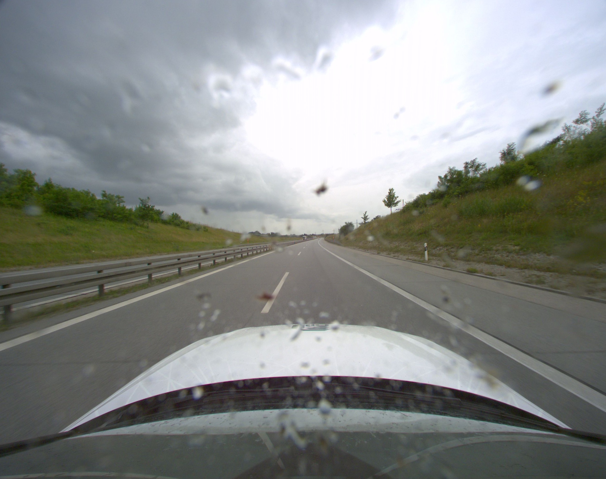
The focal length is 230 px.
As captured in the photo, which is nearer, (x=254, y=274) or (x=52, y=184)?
(x=254, y=274)

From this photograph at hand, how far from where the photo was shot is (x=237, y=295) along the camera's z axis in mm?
6243

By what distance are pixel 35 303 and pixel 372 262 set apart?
14690 mm

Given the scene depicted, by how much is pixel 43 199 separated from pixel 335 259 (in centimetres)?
3903

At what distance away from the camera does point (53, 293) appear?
4995 millimetres

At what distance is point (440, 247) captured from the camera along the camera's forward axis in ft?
51.0

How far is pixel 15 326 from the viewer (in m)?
4.19

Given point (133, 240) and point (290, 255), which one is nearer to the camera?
point (290, 255)

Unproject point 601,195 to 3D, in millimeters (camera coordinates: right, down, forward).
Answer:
(13265, -1906, 10225)

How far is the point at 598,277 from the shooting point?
20.9ft

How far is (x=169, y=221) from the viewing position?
55.3 meters

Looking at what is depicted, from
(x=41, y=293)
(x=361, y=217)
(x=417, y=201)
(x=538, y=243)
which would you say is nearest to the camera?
(x=41, y=293)

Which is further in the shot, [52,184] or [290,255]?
[52,184]

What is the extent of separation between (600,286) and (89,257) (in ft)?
106

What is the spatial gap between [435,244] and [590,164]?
10048 millimetres

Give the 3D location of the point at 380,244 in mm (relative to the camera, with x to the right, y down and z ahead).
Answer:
(9064, 730, 28202)

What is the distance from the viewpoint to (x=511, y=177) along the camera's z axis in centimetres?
2040

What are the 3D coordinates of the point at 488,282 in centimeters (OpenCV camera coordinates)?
(606, 146, 756)

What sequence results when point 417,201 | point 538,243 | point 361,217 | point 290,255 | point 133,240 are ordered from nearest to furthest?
point 538,243 < point 290,255 < point 133,240 < point 417,201 < point 361,217

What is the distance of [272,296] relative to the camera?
604 centimetres

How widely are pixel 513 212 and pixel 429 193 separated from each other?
26783 mm

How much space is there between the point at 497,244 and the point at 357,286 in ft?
29.8

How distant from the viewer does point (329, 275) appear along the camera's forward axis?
372 inches
